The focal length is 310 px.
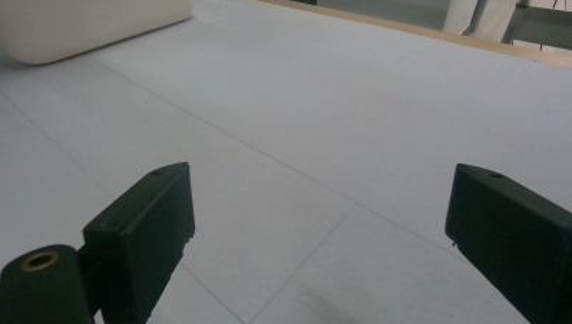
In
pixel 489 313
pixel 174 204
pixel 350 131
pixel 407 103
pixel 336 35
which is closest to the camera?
pixel 174 204

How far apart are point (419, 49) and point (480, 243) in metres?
0.334

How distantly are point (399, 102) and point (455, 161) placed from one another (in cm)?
8.1

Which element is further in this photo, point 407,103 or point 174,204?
point 407,103

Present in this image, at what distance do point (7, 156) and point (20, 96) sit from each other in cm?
10.0

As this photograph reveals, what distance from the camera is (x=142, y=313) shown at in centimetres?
6.8

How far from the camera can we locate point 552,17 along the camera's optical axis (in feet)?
4.395

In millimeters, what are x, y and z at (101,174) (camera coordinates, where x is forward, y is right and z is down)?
(212, -125, 8)

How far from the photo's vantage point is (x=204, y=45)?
38.2cm

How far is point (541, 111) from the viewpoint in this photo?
0.260 m

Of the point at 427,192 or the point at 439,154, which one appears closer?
the point at 427,192

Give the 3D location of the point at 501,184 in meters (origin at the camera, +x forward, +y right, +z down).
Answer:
(0.081, 0.057, 0.006)

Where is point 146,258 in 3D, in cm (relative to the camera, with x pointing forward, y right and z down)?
(7.0, -3.1, 2.2)

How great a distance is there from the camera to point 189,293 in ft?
0.486

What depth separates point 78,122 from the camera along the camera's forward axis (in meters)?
0.260

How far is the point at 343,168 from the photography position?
0.212 m

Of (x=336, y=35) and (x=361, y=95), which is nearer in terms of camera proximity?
(x=361, y=95)

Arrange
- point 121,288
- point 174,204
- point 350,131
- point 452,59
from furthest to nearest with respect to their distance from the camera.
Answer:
point 452,59 → point 350,131 → point 174,204 → point 121,288

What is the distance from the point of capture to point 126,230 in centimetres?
6.4

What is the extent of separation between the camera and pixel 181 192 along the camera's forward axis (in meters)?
0.090

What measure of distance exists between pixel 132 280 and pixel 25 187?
0.197 m

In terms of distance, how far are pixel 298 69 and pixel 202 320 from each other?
0.844 ft

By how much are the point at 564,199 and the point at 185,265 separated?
0.732 ft
